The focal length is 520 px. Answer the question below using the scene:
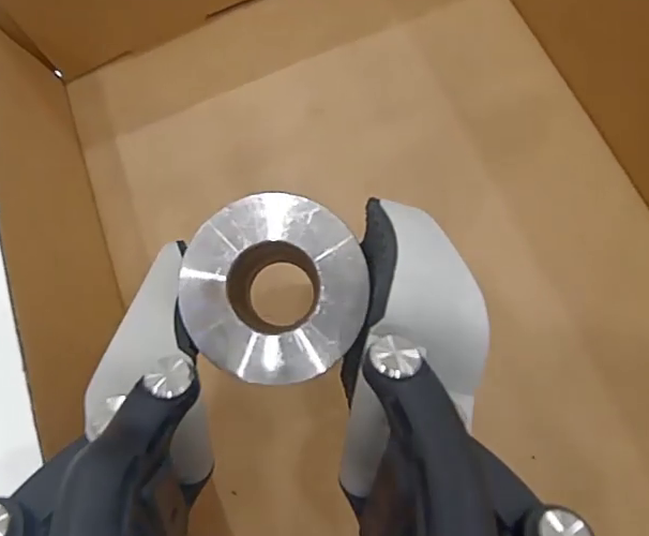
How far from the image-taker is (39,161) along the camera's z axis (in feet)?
0.592

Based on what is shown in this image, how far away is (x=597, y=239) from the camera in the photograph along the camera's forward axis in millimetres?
191

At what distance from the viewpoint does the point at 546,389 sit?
181 millimetres

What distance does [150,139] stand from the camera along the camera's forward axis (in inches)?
8.64

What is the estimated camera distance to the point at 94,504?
66mm

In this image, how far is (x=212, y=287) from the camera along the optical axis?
4.08 inches

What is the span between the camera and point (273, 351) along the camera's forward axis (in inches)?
4.03

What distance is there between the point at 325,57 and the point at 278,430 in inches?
6.16

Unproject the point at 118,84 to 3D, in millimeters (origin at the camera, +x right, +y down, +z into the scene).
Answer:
(-96, -85, 227)

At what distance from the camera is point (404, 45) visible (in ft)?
0.721

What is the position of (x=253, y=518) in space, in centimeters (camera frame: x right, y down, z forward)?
(-2.5, 8.7, 18.0)

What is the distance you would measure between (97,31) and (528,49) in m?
0.185

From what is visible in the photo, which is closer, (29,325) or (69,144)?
(29,325)

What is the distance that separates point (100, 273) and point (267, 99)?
0.332 feet

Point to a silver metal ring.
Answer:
[271,287]

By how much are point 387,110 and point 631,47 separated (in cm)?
9.0

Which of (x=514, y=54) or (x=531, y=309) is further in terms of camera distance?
(x=514, y=54)

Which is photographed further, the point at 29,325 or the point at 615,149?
the point at 615,149
